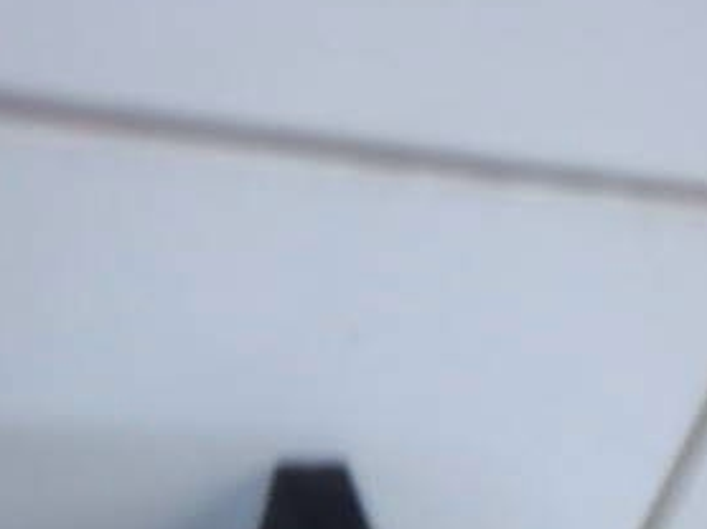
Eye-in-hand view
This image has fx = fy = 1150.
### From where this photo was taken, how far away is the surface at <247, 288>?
3.9 inches

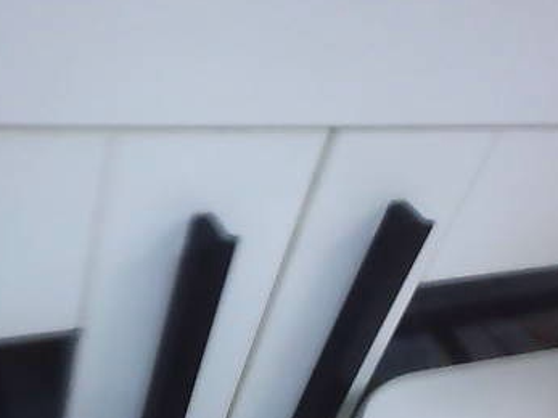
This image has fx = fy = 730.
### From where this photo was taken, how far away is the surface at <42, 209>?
8.1 inches

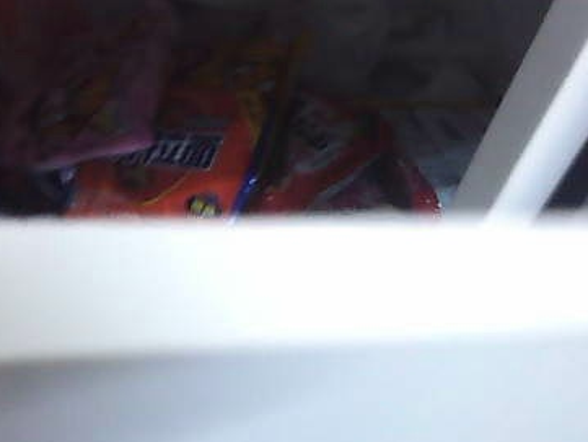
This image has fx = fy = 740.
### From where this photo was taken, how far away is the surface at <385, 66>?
30.1 inches

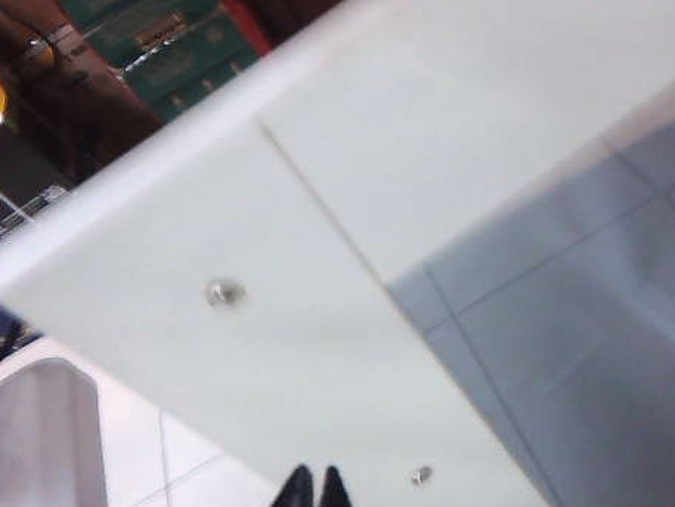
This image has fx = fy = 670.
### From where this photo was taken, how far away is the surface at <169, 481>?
42.4 inches

